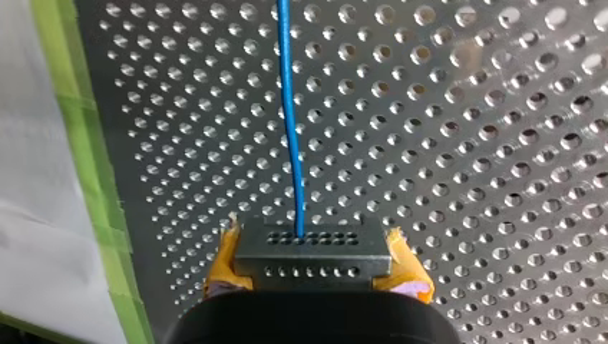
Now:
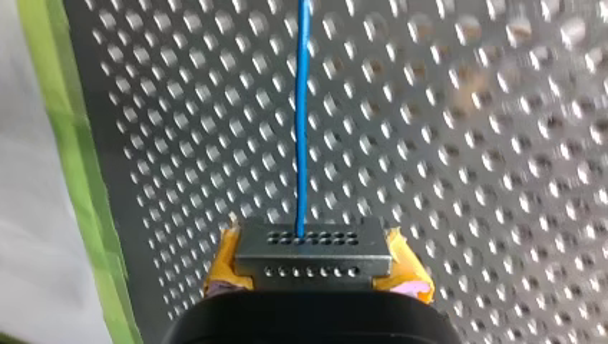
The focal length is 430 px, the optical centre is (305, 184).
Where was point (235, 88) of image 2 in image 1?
[230, 71]
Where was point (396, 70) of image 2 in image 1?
[371, 53]
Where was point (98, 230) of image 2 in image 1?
[103, 206]
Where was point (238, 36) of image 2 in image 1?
[232, 24]
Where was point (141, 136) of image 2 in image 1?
[144, 117]
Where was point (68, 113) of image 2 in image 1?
[75, 97]
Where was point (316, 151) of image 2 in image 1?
[302, 127]
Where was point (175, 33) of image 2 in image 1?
[175, 22]
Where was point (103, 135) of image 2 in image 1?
[109, 117]
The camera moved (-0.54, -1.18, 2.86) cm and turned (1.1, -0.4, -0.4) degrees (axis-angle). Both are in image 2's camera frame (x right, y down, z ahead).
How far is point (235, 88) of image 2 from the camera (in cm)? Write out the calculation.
Same point in image 1: (230, 71)
Lens distortion: small
Without the rotation = (230, 71) rotated by (-1.1, 0.4, 0.4) degrees = (234, 79)
Parallax in y = 79 - 88 = -9 px, too small to triangulate
Estimated depth ≈ 24.2 cm
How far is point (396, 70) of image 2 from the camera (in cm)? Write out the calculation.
Same point in image 1: (371, 53)
Lens distortion: small
Without the rotation = (371, 53) rotated by (-1.1, 0.4, 0.4) degrees = (375, 62)
Parallax in x = 375 - 396 = -21 px
Pixels from centre = 375 - 305 = 70 px
Depth = (focal length · move right - pixels from centre · move ahead) / parallax = (430 · (-0.54) - 70 · 2.86) / (-21) = (-232.2 - 200.2) / (-21) = -432.4 / (-21) = 20.6 cm
